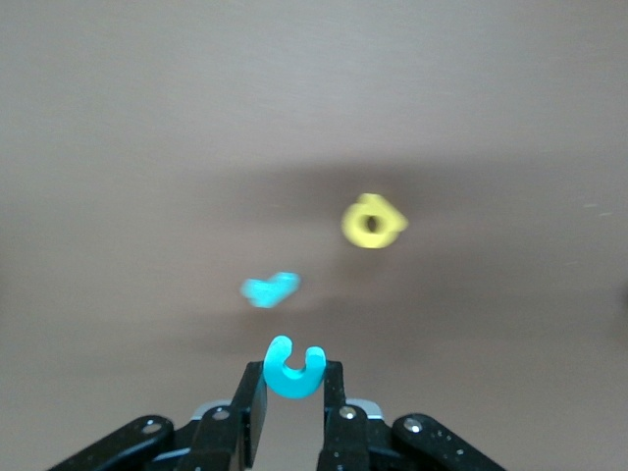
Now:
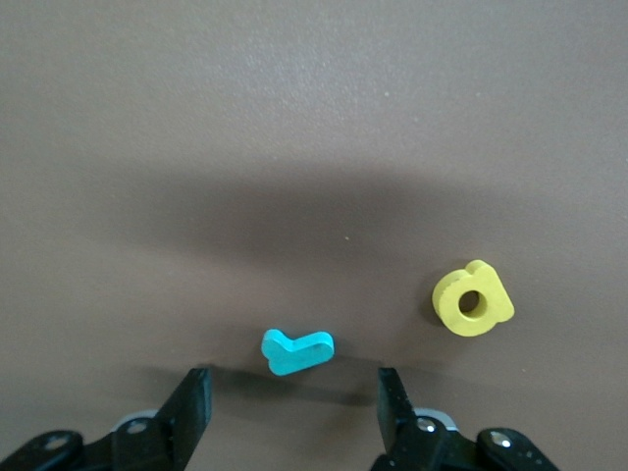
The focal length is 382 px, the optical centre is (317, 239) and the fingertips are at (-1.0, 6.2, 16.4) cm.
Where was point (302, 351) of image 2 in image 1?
[277, 287]
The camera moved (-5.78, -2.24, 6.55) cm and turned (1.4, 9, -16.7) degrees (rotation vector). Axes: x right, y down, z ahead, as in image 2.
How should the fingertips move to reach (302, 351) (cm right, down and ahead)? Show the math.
In image 1: (277, 287)
Lens distortion: small
Corrected for the turn = (277, 287) rotated by (-1.4, -9, 16.7) degrees = (201, 275)
Parallax in x = 201 − 302 = -101 px
Pixels from centre = 201 − 317 = -116 px
Depth = (focal length × move right − pixels from centre × move ahead) / parallax = (382 × (-5.78) − (-116) × 6.55) / (-101) = (-2207.96 − (-759.8)) / (-101) = -1448.16 / (-101) = 14.3 cm
Right of the camera = (x − centre x) × depth / focal length = (302 − 317) × 14.3 / 382 = -0.6 cm
Down from the camera = (y − centre y) × depth / focal length = (351 − 239) × 14.3 / 382 = 4.2 cm
Offset = (right, down, depth) − fingertips = (-0.6, 4.2, 14.3) − (-1.0, 6.2, 16.4) = (0.4, -2.0, -2.1) cm
Is that point where the fingertips would close? no
